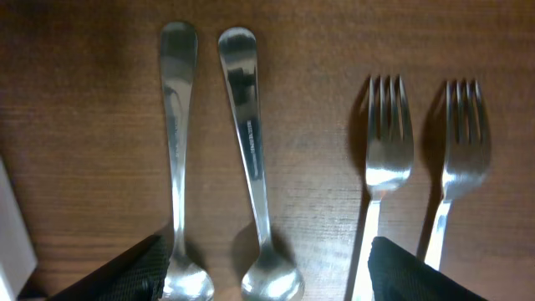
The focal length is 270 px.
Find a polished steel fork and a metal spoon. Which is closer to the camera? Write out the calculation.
Polished steel fork: at (466, 159), depth ≈ 15.3 cm
Metal spoon: at (272, 283), depth ≈ 18.3 cm
Compare the depths: 15.3 < 18.3
Closer: polished steel fork
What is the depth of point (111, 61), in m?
0.141
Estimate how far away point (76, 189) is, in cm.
16.0
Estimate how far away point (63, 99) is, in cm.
14.5
